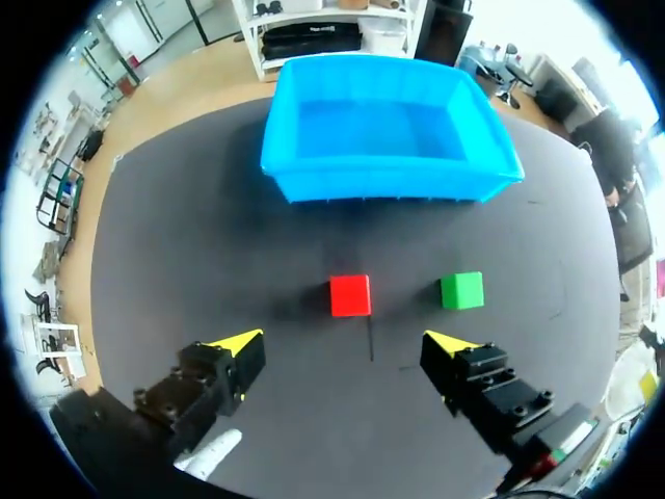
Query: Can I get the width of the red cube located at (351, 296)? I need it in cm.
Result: ~3.1cm
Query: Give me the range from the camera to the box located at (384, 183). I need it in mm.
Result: ~176mm
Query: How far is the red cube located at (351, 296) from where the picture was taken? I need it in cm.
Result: ~16.4cm
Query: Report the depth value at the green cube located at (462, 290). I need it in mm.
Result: ~162mm
